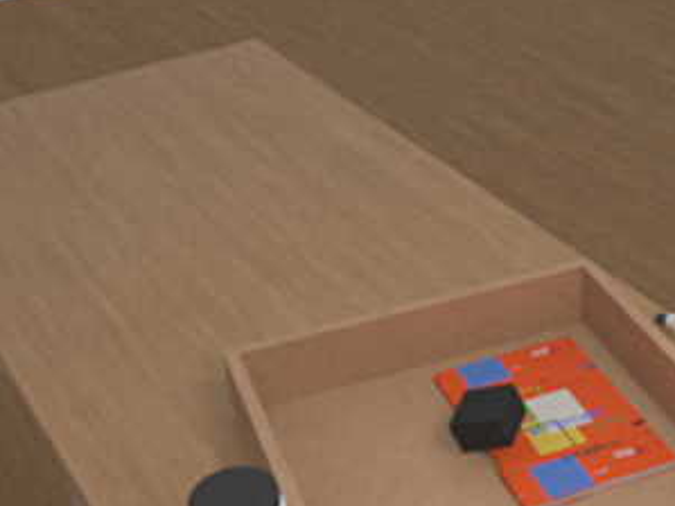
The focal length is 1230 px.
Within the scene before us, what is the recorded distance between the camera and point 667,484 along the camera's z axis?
1.089 meters

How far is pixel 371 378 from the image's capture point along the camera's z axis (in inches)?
50.49

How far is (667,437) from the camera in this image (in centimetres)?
114.6

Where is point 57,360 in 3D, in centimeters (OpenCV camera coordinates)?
(-30.0, 11.8, 138.5)

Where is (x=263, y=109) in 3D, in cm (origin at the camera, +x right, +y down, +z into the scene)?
(-11.0, -21.7, 193.1)

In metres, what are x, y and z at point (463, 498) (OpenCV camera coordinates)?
(0.115, 0.223, 1.107)

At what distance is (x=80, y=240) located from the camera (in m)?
1.620

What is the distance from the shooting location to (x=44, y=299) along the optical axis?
59.12 inches

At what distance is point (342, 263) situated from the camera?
1.503 metres

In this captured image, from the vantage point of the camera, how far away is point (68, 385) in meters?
1.341

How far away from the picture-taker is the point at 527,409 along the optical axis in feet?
3.803

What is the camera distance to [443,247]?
151.1 cm
